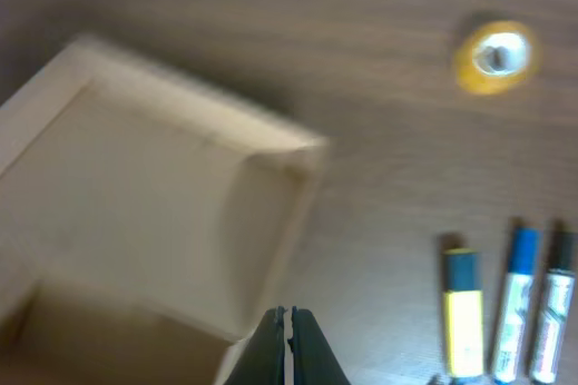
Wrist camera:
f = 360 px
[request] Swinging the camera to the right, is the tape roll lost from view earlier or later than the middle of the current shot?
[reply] Later
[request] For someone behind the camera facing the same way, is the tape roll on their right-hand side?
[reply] Yes
